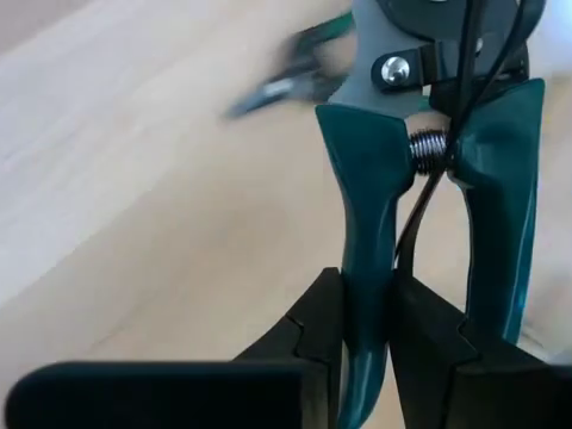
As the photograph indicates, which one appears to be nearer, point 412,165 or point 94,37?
point 412,165

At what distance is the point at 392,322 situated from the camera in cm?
8.9

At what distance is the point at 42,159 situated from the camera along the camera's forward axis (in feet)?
0.718

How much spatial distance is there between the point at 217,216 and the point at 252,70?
96mm

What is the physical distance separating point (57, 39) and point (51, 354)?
6.70 inches

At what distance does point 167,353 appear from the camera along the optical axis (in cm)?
24.0

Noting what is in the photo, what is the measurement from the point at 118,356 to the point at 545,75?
0.414 meters

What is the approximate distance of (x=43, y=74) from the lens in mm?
218

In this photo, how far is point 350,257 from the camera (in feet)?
0.298

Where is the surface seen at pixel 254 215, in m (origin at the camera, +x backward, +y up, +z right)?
(-0.255, 0.000, -0.020)

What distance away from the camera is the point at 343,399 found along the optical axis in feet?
0.291

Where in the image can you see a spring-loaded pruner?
(436, 179)

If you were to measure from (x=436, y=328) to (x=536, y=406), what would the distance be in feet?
0.101

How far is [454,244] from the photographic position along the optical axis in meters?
0.307

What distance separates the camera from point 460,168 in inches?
3.51

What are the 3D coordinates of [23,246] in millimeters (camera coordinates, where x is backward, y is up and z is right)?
(-217, -17, -138)

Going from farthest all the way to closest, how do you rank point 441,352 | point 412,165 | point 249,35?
point 249,35 → point 412,165 → point 441,352

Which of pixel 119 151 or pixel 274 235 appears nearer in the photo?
pixel 119 151
